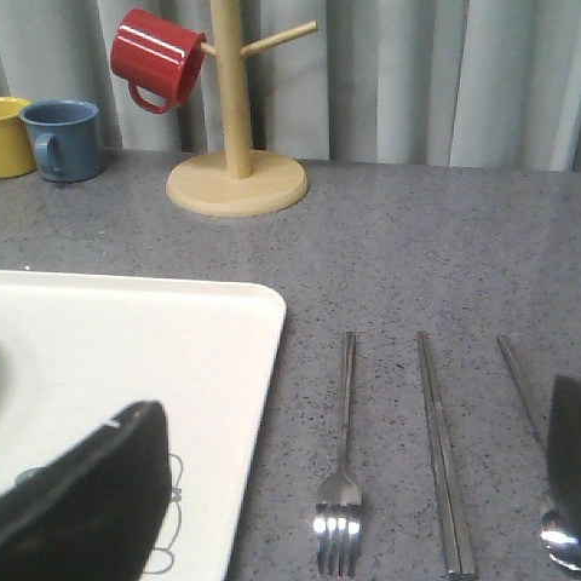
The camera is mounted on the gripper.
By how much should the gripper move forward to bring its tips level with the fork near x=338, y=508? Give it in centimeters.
16.2 centimeters
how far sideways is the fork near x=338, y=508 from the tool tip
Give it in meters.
Left by 0.012 meters
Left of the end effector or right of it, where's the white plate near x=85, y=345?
Left
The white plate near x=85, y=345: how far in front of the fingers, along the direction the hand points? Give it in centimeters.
28.2 centimeters
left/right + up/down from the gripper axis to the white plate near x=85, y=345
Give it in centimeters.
Left by 19.4 centimeters / down by 12.4 centimeters
